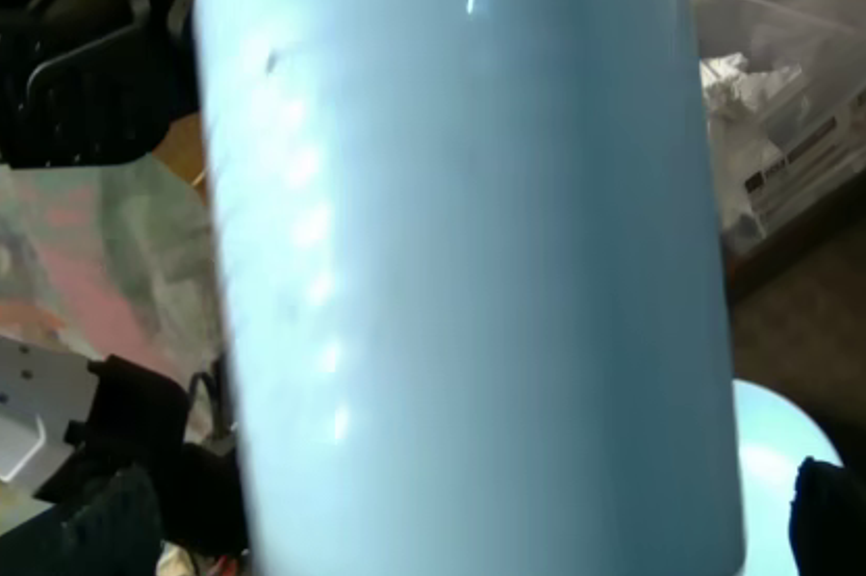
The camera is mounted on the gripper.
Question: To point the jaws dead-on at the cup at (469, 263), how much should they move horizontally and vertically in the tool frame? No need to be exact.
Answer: 0.00 m to the right; 0.05 m up

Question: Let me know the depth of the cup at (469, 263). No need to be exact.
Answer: 0.06 m

